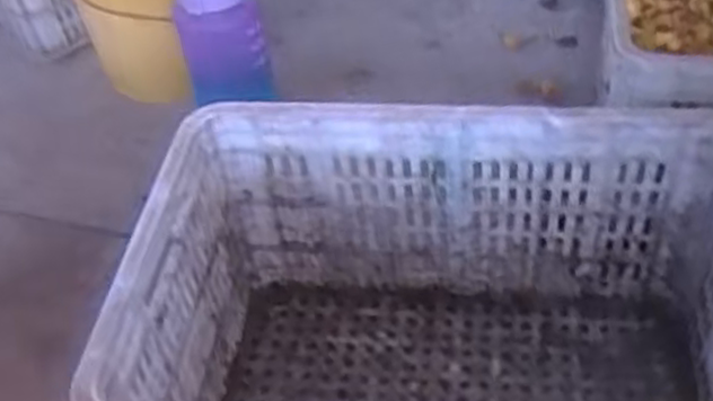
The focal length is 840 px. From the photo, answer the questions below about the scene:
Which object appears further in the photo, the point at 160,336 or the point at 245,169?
the point at 245,169

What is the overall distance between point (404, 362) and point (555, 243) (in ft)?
0.697

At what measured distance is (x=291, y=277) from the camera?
1.008 m

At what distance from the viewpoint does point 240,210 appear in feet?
3.057

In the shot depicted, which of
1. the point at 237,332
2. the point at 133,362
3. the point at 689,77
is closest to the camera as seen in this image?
the point at 133,362

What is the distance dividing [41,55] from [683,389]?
1.134m

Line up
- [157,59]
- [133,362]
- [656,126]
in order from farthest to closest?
[157,59], [656,126], [133,362]

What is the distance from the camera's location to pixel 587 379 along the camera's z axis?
882mm

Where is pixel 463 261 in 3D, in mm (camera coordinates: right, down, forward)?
(122, 71, 946)

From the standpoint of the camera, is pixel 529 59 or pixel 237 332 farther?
pixel 529 59

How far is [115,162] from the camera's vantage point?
1305mm

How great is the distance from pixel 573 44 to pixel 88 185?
81.6 cm

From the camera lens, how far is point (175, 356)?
0.780m

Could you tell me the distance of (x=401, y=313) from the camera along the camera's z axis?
969 mm

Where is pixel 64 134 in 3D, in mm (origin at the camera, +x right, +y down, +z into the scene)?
(-461, -102, 1359)

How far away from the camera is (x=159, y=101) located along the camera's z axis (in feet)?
4.540

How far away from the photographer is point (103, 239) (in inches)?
44.30

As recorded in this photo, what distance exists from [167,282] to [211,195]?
0.140 metres

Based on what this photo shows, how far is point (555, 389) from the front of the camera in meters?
0.880

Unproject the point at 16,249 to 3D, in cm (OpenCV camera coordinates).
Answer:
(-47.1, 7.0, 118.4)

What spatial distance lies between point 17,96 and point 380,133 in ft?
2.729

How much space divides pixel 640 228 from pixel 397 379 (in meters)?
0.306

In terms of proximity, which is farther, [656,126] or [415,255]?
[415,255]
